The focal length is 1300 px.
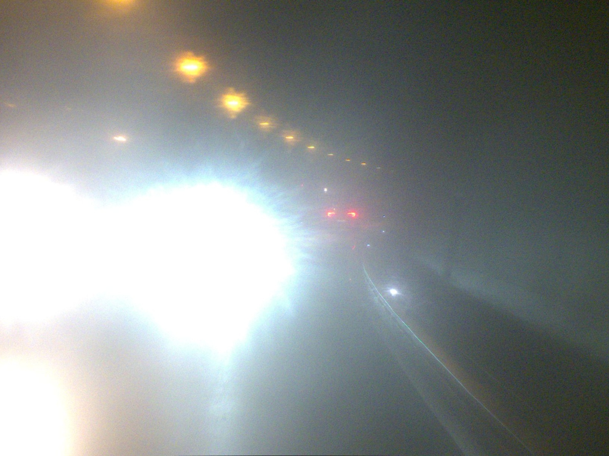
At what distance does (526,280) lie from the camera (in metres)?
16.4

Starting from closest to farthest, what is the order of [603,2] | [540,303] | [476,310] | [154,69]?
1. [603,2]
2. [540,303]
3. [476,310]
4. [154,69]

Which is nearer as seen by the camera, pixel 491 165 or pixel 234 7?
pixel 491 165

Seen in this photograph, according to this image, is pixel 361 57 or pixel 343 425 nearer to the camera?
pixel 343 425

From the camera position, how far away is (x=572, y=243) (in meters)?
13.6

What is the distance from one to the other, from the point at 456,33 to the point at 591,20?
8.87m

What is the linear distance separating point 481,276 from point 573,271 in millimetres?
7107

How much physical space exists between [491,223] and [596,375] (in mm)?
9407

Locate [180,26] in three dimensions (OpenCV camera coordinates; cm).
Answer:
(-243, -394, 2554)

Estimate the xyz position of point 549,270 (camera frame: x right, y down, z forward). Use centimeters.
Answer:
(276, 48, 1475)

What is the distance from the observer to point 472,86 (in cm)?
2148

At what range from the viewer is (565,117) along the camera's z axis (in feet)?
47.1

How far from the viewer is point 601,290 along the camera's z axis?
39.4 feet

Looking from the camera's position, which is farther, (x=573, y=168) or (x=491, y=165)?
(x=491, y=165)

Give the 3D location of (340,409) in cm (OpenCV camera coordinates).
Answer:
(28, 138, 994)

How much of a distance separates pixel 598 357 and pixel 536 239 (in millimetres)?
4580

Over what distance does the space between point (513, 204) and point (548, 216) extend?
288cm

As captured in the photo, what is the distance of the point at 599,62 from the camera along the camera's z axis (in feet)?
40.9

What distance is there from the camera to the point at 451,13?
20247mm

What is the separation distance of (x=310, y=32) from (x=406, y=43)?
6.55 ft

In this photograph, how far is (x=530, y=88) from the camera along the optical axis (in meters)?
16.3

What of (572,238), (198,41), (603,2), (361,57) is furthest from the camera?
(361,57)

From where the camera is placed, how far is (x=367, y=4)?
74.1 feet
